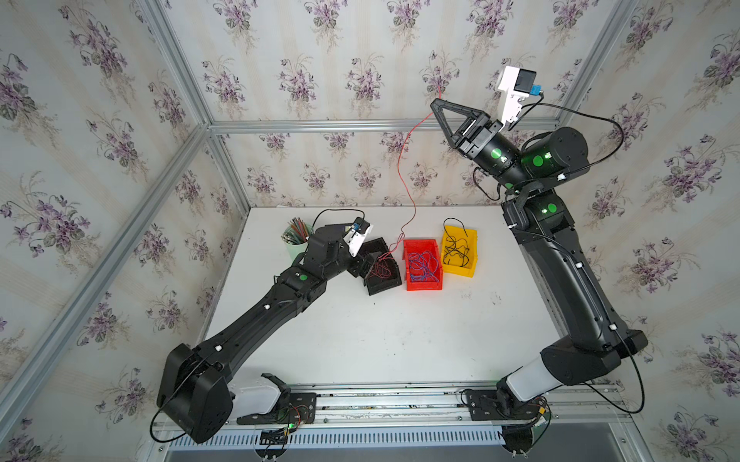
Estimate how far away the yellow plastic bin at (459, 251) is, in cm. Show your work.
Actual span: about 18.1 cm
Endpoints: (459, 227), (459, 275)
Apparent span = 275 - 227 = 48 px
Focal length: about 280 px
Distance = focal length * actual span / apparent span = 280 * 18.1 / 48 = 105.6 cm
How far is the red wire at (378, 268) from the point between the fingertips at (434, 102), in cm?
66.1
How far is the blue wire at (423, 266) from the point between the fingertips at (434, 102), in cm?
64.7
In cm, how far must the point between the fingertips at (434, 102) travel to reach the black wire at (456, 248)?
70.8
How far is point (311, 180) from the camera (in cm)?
117.1
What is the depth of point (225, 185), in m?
1.113
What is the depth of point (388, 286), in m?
0.947
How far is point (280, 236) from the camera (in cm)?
91.3
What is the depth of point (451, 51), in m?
0.831
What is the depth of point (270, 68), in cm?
85.4
